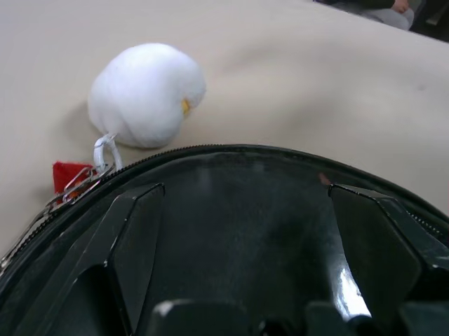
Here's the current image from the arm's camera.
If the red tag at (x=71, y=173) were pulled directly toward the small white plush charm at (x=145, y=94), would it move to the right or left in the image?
right
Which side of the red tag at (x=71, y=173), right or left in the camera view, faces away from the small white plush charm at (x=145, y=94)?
left
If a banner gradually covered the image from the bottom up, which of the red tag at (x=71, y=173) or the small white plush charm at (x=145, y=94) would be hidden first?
the red tag
